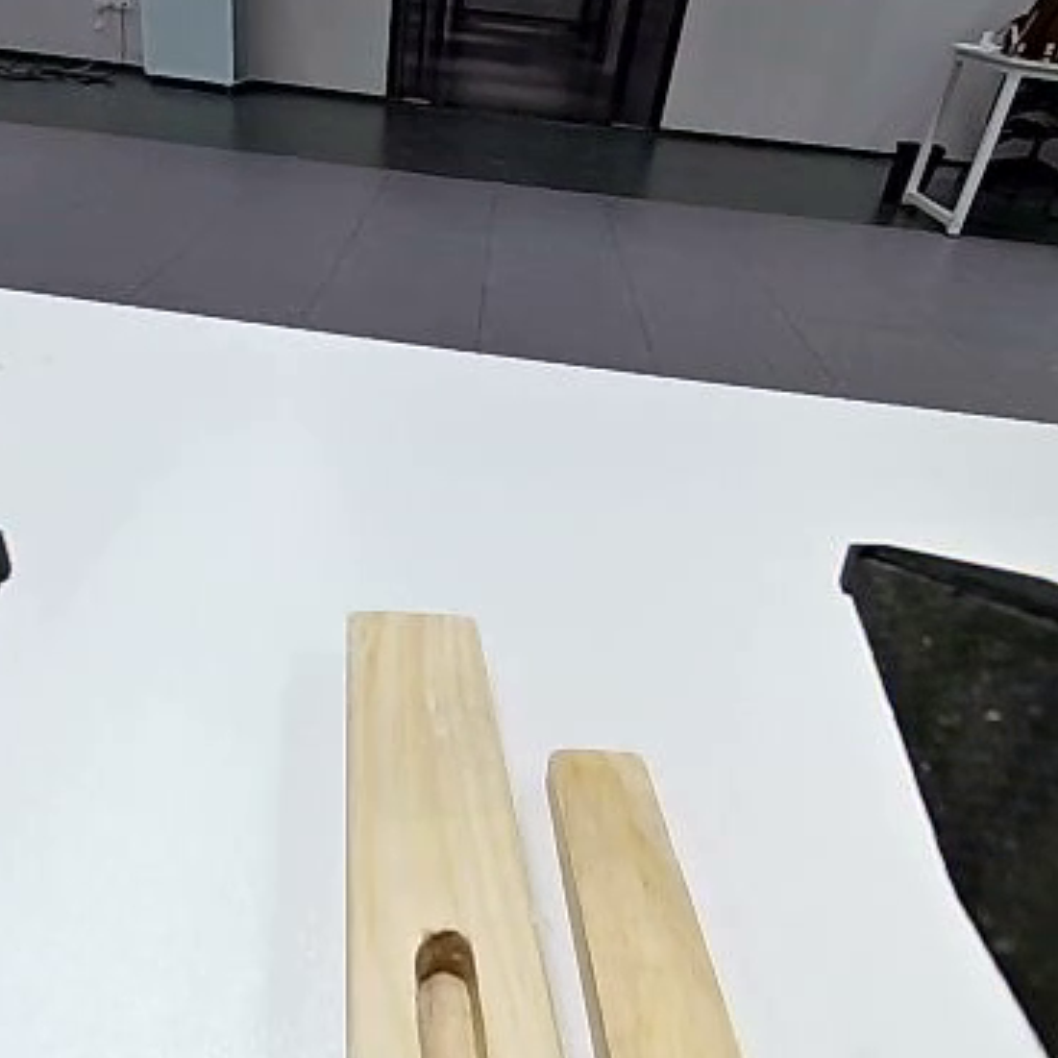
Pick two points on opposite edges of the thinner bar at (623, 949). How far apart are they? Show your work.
Actual size ≈ 2.5 cm
Edges: (576, 959), (701, 935)
Size in pixels = √((701 − 576)² + (959 − 935)²) = 127 px
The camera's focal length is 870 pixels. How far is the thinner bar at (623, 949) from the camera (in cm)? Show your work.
Depth = focal length × actual size ÷ size in pixels = 870 × 2.5 ÷ 127 = 17.1 cm
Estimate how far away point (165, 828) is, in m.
0.20
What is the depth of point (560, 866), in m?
0.20
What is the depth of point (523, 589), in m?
0.28
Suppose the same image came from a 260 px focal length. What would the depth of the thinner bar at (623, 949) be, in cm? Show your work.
Depth = focal length × actual size ÷ size in pixels = 260 × 2.5 ÷ 127 = 5.1 cm
